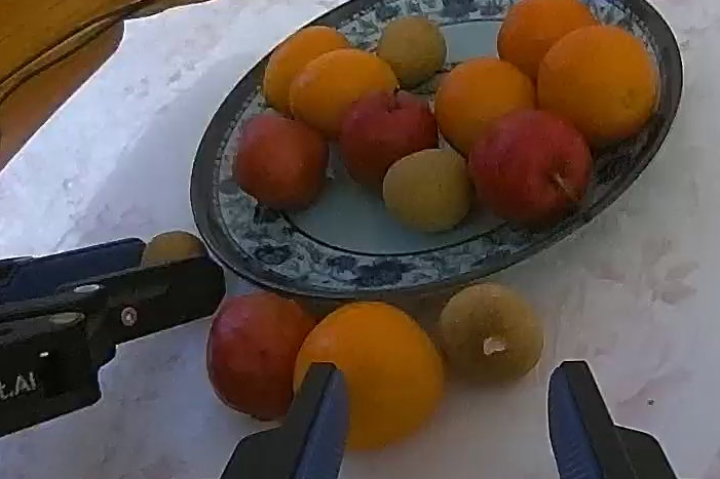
A scanner reads this picture one horizontal line at a time, beginning with the bottom line. Which of the orange located at x=390, y=363 or the yellow-green fruit located at x=425, y=188 does it reach first? Answer: The orange.
If the orange located at x=390, y=363 is pushed straight away from the red apple located at x=533, y=160, which way does the orange located at x=390, y=363 slide in the image, left or right? Answer: Left.
If arms enter from the left and right edges of the photo and the nearer arm always does the grasp, should the right arm take the red apple located at x=533, y=160? Answer: Yes.
